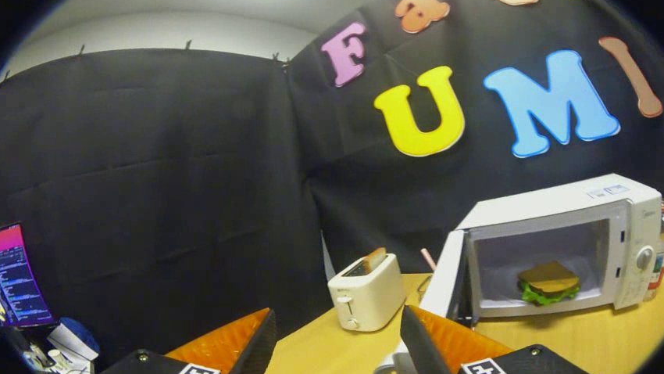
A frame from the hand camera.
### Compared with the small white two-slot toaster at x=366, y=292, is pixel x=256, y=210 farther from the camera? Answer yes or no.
yes

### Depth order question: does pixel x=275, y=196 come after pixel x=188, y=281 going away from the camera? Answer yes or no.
yes

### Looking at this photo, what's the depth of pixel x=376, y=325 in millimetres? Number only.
483

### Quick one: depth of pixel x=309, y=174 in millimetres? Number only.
1146

